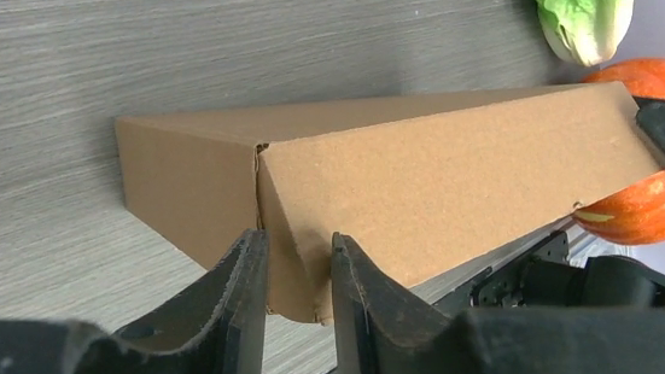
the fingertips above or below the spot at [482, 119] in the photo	Below.
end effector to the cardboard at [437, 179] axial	3.9 centimeters.
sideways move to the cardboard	5.4 centimeters right.
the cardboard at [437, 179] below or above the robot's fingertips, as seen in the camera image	Above.
